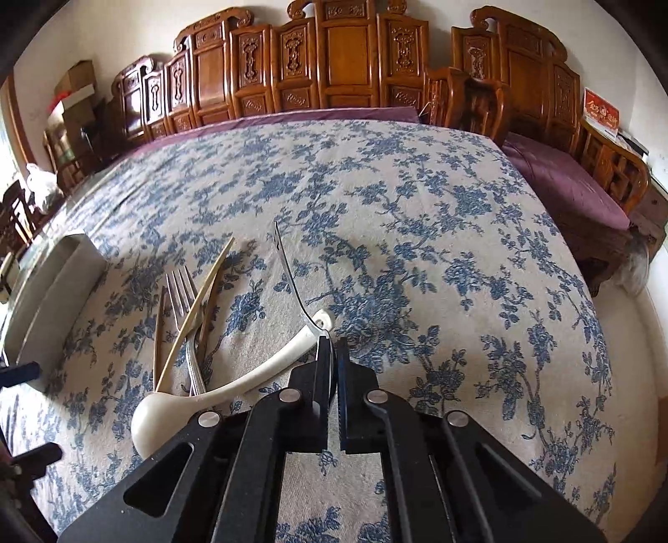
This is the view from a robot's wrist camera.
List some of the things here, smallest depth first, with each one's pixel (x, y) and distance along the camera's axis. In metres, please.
- wooden chopstick: [205, 331]; 0.171 m
- wooden chopstick: [191, 315]; 0.175 m
- blue floral tablecloth: [444, 274]; 0.191 m
- metal fork: [183, 293]; 0.199 m
- purple seat cushion: [407, 114]; 0.796 m

